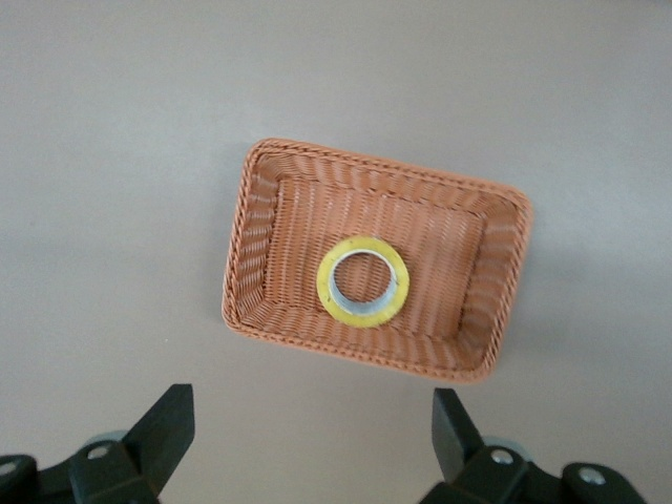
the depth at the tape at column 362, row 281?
55.0 centimeters from the camera.
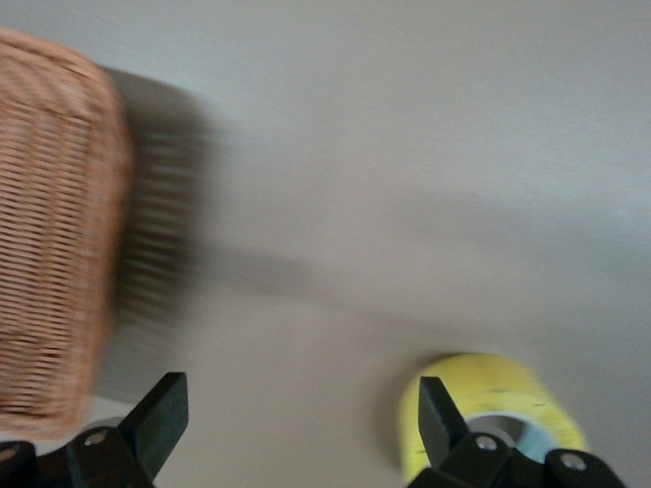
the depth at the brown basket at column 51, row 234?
26.4 centimeters from the camera.
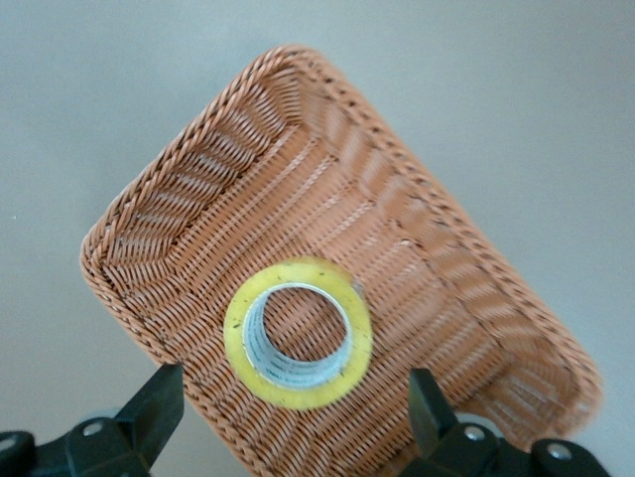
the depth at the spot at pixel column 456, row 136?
32.0 centimeters from the camera.
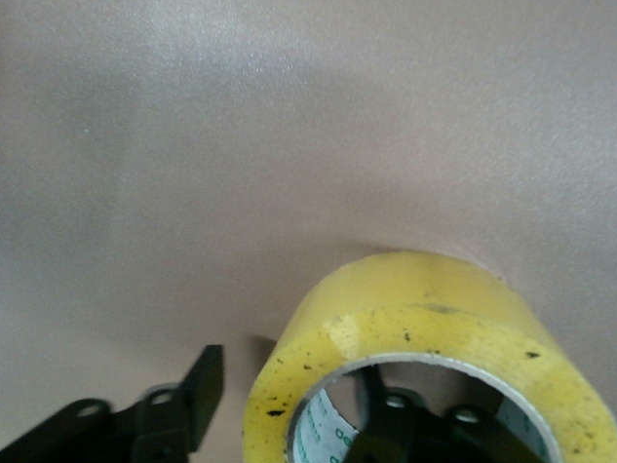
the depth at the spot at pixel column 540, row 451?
10.0 centimeters from the camera.
